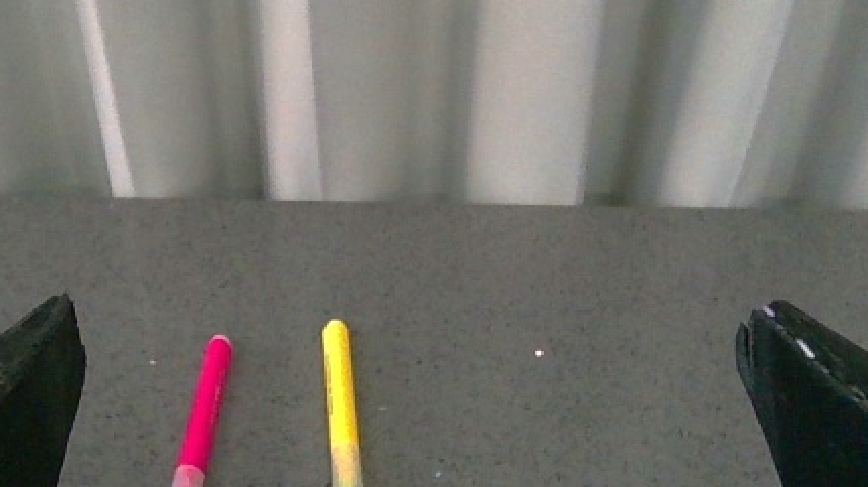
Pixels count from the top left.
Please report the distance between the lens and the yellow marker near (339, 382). roughly 18.4 inches
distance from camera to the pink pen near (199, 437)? roughly 17.1 inches
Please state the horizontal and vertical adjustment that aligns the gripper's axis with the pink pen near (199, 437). left 3.2 inches and down 11.2 inches
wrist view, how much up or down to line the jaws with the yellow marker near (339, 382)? down 11.2 inches
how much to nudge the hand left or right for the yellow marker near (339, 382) left 0.2 inches
